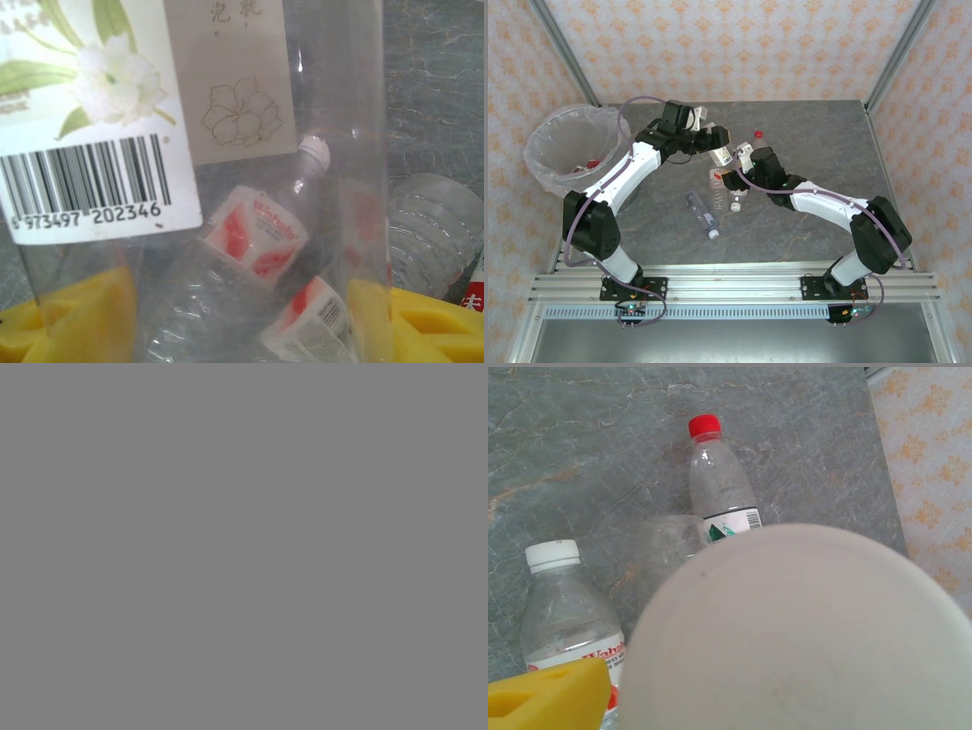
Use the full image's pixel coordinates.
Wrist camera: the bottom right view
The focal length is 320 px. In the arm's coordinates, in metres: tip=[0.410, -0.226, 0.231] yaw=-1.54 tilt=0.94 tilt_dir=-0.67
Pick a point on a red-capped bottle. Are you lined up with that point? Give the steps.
Red-capped bottle: at (719, 481)
Going straight down, the gripper lands at: (597, 646)
Offset right in the picture ≈ 0.102 m
Offset up in the picture ≈ 0.148 m
Picture right, in the arm's axes = (cos(yaw), sin(yaw)) = (cos(-1.54), sin(-1.54)) = (0.031, -1.000)
Picture up, in the arm's axes = (-sin(yaw), cos(yaw)) = (1.000, 0.031)
Move = offset right · picture right + offset up · picture up = 0.102 · (0.031, -1.000) + 0.148 · (1.000, 0.031) = (0.151, -0.097) m
Target = tip + move = (0.410, -0.226) + (0.151, -0.097) = (0.561, -0.323) m
Distance to move = √(0.151² + (-0.097)²) = 0.179 m
Lined up (within 0.02 m)? 0.179 ≥ 0.02, so no
